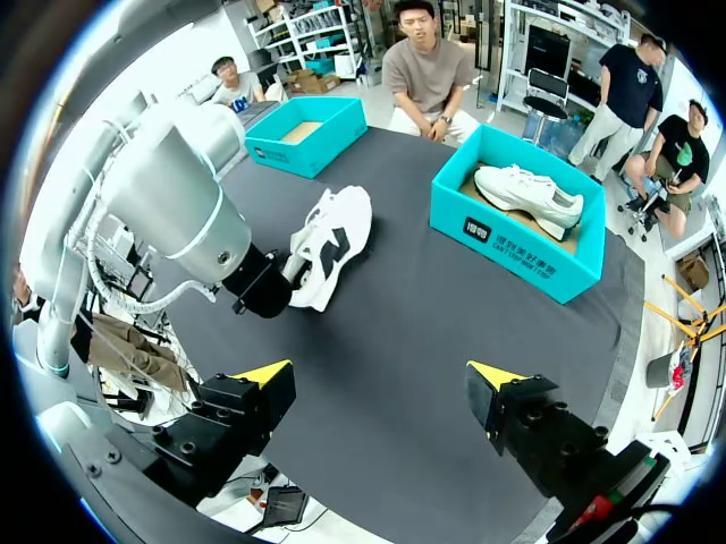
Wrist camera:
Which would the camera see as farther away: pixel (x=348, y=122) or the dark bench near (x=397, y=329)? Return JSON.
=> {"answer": "pixel (x=348, y=122)"}
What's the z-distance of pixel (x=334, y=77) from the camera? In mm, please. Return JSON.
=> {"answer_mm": 2571}
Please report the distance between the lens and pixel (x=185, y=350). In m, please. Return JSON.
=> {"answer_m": 0.504}
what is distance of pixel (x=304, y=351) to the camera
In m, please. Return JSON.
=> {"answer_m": 0.463}
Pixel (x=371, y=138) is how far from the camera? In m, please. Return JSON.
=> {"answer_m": 0.718}
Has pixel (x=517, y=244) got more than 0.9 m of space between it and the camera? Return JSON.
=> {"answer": false}
